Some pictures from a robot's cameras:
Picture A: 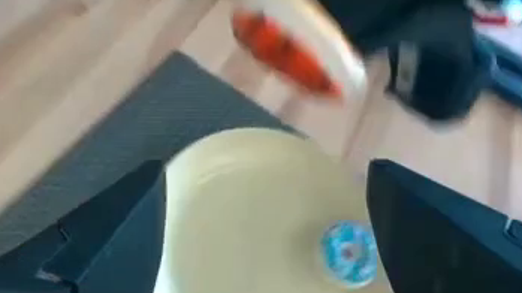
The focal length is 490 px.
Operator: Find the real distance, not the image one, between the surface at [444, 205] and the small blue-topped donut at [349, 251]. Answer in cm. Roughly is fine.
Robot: approximately 31 cm
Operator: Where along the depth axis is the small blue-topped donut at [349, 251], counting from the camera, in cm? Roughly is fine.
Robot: approximately 38 cm
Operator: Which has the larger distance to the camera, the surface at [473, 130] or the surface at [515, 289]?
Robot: the surface at [473, 130]
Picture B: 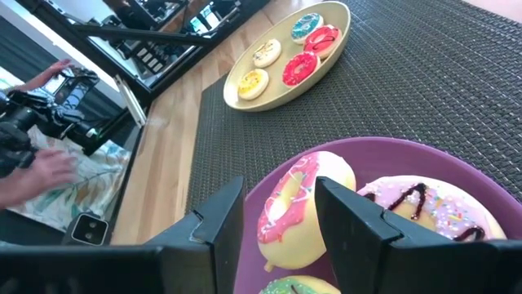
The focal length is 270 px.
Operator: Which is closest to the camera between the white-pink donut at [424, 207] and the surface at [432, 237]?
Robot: the surface at [432, 237]
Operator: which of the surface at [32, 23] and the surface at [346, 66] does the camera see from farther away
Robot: the surface at [32, 23]
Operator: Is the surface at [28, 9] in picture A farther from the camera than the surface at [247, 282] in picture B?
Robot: yes
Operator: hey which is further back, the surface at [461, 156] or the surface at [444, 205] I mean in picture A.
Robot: the surface at [461, 156]
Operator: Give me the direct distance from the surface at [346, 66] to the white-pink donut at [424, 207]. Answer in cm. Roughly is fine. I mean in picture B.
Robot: approximately 21 cm
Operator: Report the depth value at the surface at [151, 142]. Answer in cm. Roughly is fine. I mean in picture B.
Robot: approximately 53 cm
